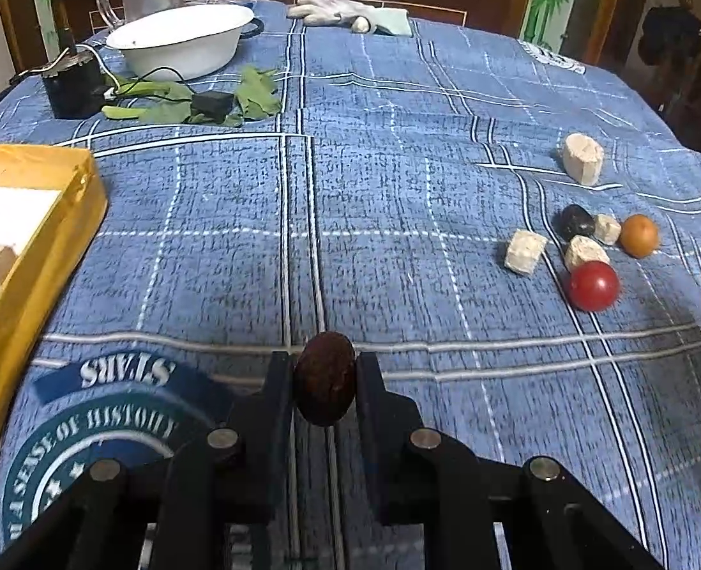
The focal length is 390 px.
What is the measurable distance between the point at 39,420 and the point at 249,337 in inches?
4.23

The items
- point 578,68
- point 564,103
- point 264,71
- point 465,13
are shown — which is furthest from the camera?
point 465,13

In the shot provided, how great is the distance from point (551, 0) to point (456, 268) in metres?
1.073

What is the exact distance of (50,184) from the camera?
0.195m

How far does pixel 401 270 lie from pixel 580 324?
0.106 m

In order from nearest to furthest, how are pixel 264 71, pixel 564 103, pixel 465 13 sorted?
pixel 264 71 < pixel 564 103 < pixel 465 13

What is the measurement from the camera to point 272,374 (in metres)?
0.107

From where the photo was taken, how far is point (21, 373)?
13.4 centimetres

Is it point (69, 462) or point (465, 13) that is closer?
point (69, 462)

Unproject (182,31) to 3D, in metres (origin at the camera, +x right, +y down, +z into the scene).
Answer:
(-0.182, -0.277, 0.338)

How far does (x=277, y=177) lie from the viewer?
0.744 feet

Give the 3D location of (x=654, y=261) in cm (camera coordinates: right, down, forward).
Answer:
(22.9, -1.3, 23.1)

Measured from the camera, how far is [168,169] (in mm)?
224

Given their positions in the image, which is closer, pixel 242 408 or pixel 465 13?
pixel 242 408

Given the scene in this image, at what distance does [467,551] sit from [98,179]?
237 mm

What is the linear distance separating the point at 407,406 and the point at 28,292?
0.168 meters

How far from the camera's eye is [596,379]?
6.71 inches

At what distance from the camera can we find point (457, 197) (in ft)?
0.773

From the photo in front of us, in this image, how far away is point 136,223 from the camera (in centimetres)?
20.3

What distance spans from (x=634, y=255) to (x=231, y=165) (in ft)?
0.921

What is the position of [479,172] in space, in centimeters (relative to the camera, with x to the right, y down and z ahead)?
(8.4, -7.1, 23.7)

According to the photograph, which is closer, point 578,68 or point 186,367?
point 186,367

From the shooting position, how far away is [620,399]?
6.42 inches
